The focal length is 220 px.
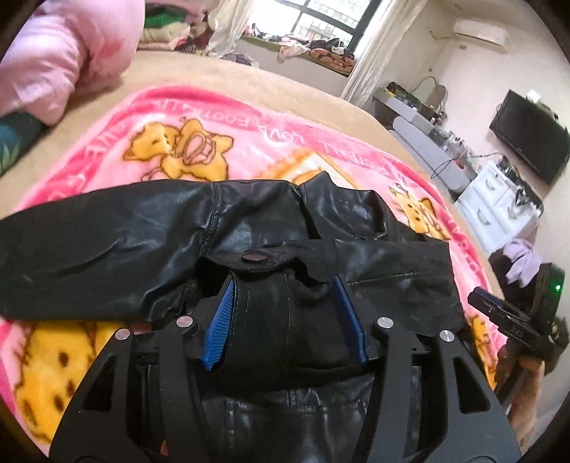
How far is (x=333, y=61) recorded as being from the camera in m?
2.078

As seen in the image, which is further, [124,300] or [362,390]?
[362,390]

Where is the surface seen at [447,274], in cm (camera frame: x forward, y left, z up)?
(30.1, -28.6, -8.3)

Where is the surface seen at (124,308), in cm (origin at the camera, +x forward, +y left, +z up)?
(12.8, 12.3, -6.3)

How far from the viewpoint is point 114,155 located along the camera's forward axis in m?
0.261

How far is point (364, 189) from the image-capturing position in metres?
0.459

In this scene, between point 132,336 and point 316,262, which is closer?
point 132,336

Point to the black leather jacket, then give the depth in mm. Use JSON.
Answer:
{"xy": [143, 228], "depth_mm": 185}

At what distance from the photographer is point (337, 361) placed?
0.546ft

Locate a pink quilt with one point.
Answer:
[68, 61]

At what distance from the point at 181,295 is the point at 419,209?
1.917 ft

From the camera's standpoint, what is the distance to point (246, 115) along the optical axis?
0.502 meters

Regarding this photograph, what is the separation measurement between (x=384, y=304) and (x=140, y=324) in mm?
257

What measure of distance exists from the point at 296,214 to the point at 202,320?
0.226 meters

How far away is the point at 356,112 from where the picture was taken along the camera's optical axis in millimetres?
1219

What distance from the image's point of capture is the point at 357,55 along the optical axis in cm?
202.8

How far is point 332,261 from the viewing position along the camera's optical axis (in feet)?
0.775

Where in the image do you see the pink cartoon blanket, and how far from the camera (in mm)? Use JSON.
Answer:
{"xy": [271, 142], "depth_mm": 452}

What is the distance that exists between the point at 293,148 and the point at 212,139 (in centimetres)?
18.0

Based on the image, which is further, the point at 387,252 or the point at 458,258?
the point at 458,258
